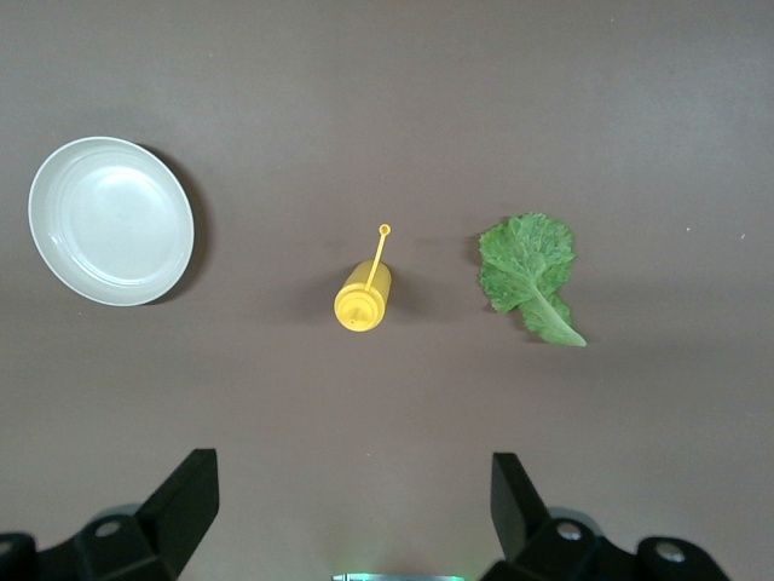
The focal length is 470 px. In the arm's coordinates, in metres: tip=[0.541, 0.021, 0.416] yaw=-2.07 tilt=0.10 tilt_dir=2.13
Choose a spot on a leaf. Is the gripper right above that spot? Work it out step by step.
Leaf: pixel (531, 270)
Spot straight below the gripper: (394, 272)
Gap right in the picture ≈ 0.158 m
Gap up in the picture ≈ 0.007 m
Picture right, in the arm's axes = (cos(yaw), sin(yaw)) = (cos(-2.07), sin(-2.07)) = (-0.479, -0.878)
Picture up, in the arm's axes = (-sin(yaw), cos(yaw)) = (0.878, -0.479)
Move = gap right * picture right + gap up * picture up = 0.158 * (-0.479, -0.878) + 0.007 * (0.878, -0.479) = (-0.070, -0.142) m
New position = tip + move = (0.541, 0.021) + (-0.070, -0.142) = (0.471, -0.121) m
Distance to move = sqrt((-0.070)^2 + (-0.142)^2) = 0.158 m
Lined up (within 0.02 m)? 0.158 >= 0.02, so no
